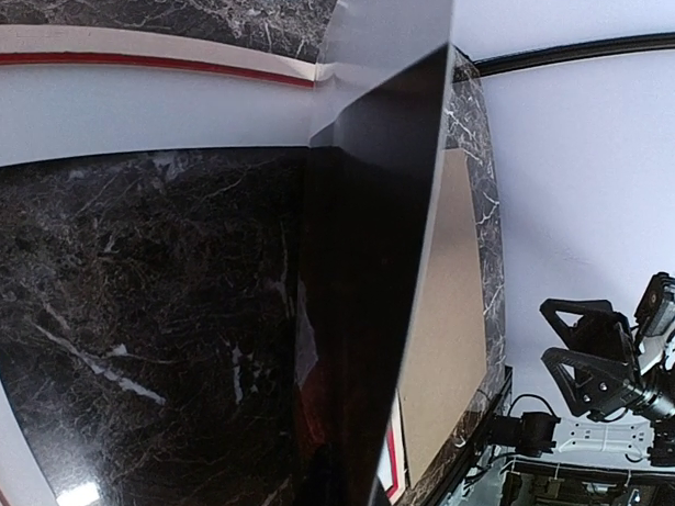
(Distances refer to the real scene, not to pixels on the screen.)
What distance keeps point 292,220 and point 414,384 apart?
10.10 inches

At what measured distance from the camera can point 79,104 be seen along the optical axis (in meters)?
0.149

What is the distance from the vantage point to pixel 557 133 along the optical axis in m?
0.708

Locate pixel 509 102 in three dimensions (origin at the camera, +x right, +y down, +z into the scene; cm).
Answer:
(39.7, -34.6, 76.0)

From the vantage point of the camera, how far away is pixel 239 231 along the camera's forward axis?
236 millimetres

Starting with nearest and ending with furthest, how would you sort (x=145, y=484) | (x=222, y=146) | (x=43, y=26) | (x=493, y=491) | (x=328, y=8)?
(x=43, y=26), (x=145, y=484), (x=222, y=146), (x=328, y=8), (x=493, y=491)

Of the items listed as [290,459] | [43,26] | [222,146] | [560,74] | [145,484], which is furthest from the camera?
[560,74]

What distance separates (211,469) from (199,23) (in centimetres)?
29.2

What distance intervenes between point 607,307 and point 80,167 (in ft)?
1.434

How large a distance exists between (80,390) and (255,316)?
0.123 m

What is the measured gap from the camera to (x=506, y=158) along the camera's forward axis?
2.576 ft

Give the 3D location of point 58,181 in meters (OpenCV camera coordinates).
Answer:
(-0.135, -0.035, 0.146)

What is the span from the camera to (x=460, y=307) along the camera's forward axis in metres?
0.529

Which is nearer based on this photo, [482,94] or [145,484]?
[145,484]

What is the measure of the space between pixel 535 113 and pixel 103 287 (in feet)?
2.833

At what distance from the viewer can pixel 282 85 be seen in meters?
0.256

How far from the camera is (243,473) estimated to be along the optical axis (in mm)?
225

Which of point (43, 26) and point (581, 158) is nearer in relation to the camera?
point (43, 26)

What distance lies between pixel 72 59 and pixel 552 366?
400 millimetres

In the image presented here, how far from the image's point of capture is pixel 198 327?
20.9 cm

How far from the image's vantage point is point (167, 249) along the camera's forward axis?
0.196 metres

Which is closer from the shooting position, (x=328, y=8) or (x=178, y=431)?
(x=178, y=431)

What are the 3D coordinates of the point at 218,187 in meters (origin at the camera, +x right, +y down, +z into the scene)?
(-0.073, -0.041, 0.224)
